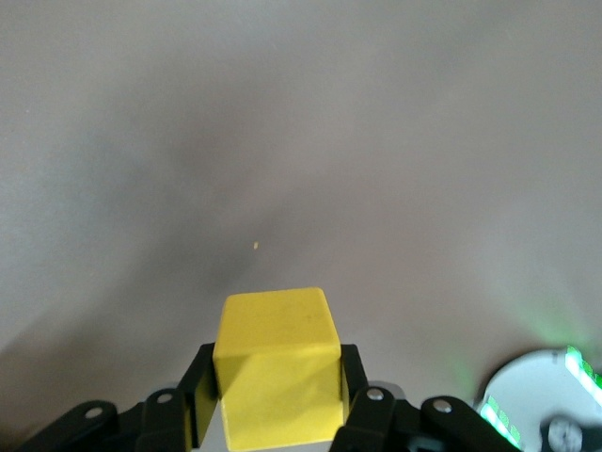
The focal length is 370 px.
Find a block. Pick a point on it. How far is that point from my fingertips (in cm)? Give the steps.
Where the fingertips would meet: pixel (279, 360), depth ≈ 16.4 cm
Block: pixel (277, 353), depth ≈ 14.1 cm
Forward = object depth - fingertip depth = 14.1 - 16.4 = -2.3 cm
Right of the fingertips ≈ 0.1 cm
Down from the fingertips ≈ -1.1 cm
Total distance = √(forward² + right² + down²) = √((-2.3)² + 0.1² + (-1.1)²) = 2.6 cm
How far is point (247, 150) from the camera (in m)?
0.341
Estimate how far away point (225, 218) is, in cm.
37.3
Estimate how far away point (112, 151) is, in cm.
32.1
